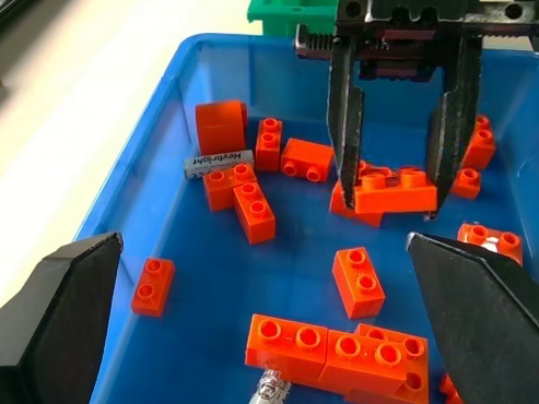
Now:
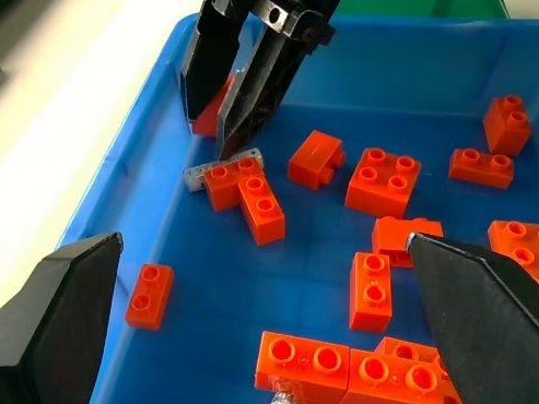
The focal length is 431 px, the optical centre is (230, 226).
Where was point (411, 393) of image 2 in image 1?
[379, 366]
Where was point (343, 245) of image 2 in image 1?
[327, 244]
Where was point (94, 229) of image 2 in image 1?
[107, 224]
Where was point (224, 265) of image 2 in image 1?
[220, 261]
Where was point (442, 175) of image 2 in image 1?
hidden
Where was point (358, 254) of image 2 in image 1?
[340, 252]
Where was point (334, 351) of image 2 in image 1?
[314, 330]
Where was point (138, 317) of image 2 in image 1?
[142, 304]
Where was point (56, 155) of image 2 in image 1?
[65, 159]
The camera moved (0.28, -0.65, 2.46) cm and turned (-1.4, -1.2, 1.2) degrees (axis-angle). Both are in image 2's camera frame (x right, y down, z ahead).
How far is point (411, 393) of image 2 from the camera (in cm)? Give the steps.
Same point in image 1: (379, 366)
Lens distortion: small
With the camera's turn undone = (379, 366) rotated by (1.4, 1.2, -1.2) degrees = (391, 352)
Shift in y = 352 - 393 = -41 px
Pixels from centre = 352 - 226 = 126 px
Depth = (focal length * move down - pixels from centre * move ahead) / shift = (431 * (-0.65) - 126 * 2.46) / (-41) = (-280.15 - 309.96) / (-41) = -590.11 / (-41) = 14.4 cm
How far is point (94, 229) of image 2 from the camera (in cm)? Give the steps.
Same point in image 1: (107, 224)
Lens distortion: small
With the camera's turn undone = (107, 224) rotated by (1.4, 1.2, -1.2) degrees = (117, 216)
Shift in x = 117 - 94 = 23 px
Pixels from centre = 117 - 230 = -113 px
Depth = (focal length * move right - pixels from centre * move ahead) / shift = (431 * 0.28 - (-113) * 2.46) / 23 = (120.68 - (-277.98)) / 23 = 398.66 / 23 = 17.3 cm
